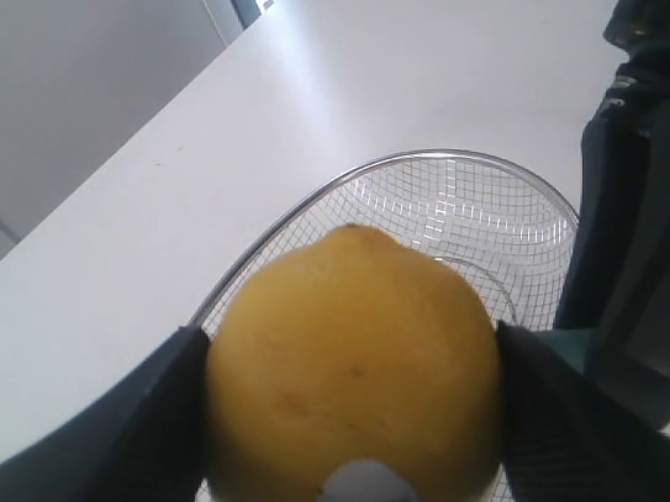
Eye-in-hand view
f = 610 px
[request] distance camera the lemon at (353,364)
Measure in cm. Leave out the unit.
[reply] 8.8
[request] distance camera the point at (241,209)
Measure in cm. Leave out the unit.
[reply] 49.1
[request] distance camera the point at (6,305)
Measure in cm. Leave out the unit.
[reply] 50.8
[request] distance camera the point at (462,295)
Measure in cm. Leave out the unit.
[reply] 10.1
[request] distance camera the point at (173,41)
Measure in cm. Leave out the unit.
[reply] 103.1
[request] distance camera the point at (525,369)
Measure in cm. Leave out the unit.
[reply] 10.0
